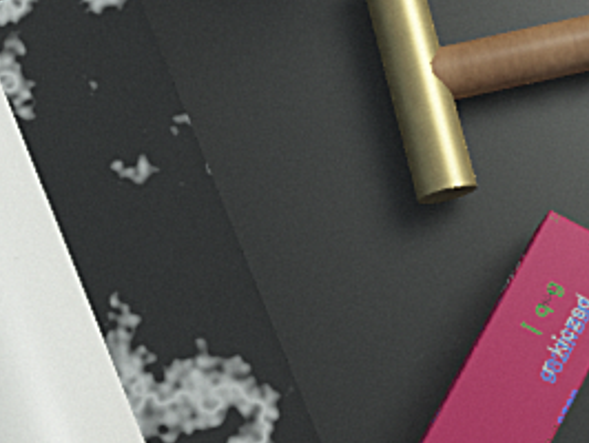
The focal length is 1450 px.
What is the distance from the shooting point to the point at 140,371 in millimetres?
651

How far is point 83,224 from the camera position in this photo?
66.6 centimetres

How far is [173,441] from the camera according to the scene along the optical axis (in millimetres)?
644

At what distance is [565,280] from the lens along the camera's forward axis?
621mm

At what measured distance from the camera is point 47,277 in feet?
0.992

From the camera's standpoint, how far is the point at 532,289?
62.1cm

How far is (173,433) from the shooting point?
64.5 cm

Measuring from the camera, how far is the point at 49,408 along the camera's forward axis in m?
0.280
